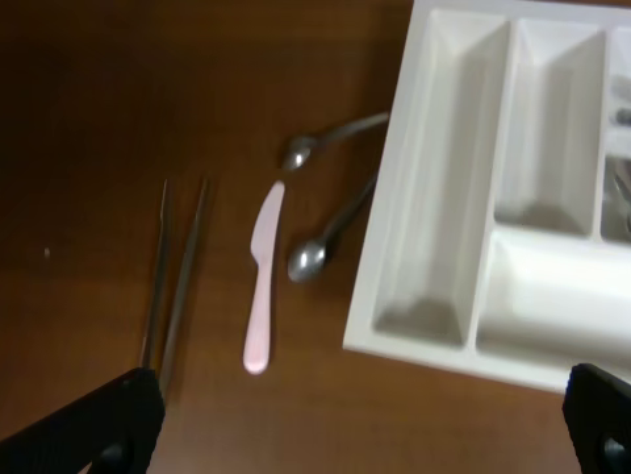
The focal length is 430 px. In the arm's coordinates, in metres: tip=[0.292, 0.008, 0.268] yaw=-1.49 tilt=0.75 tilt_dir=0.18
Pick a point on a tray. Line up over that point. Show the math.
Tray: pixel (510, 290)
Going straight down, the gripper lands at: (394, 371)
Offset right in the picture ≈ 0.100 m
Offset up in the picture ≈ 0.068 m
Picture right, in the arm's axes = (cos(yaw), sin(yaw)) = (cos(-1.49), sin(-1.49)) = (0.081, -0.997)
Picture up, in the arm's axes = (-sin(yaw), cos(yaw)) = (0.997, 0.081)
Move = offset right × picture right + offset up × picture up = 0.100 × (0.081, -0.997) + 0.068 × (0.997, 0.081) = (0.076, -0.094) m
New position = tip + move = (0.292, 0.008) + (0.076, -0.094) = (0.368, -0.086) m
Length of the move = √(0.076² + (-0.094)²) = 0.121 m
Lined up before the move (within 0.02 m)? 0.121 ≥ 0.02, so no
